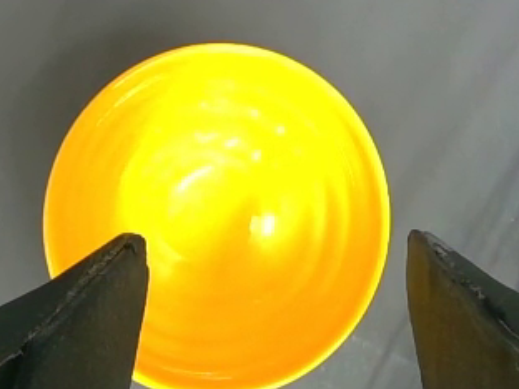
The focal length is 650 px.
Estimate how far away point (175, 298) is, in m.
0.251
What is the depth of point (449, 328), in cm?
11.1
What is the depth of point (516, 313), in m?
0.096
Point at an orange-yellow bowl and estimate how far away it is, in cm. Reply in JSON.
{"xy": [215, 218], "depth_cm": 26.2}
